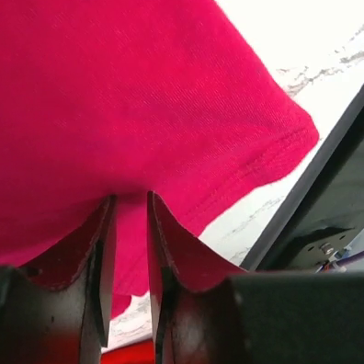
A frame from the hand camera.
Question: Robot, how far forward along the tool axis is the crimson cloth at [64, 72] from your fingertips in centimetres? Reply in plain English.
Answer: Roughly 0.5 centimeters.

Question: gripper axis vs the crimson cloth at [64, 72]: inside 3 centimeters? Return a boolean.
Answer: False

